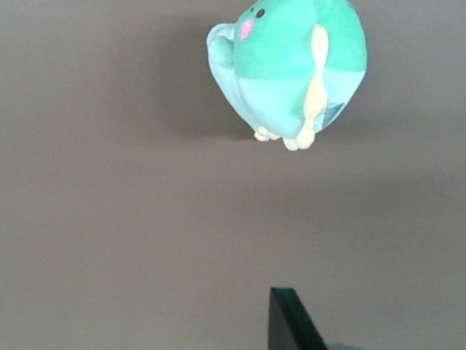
**Question:** To center the gripper's aim on the green plush dinosaur at <289, 63>, which vertical direction in the camera picture?
**Answer:** Up

**Question:** left or right to line up w/ the green plush dinosaur at <289, 63>?
**Answer:** Right

**Question:** How much more forward travel do the fingers need to be level with the green plush dinosaur at <289, 63>? No need to be exact. Write numbers in words.
**Answer:** Two hundred five millimetres

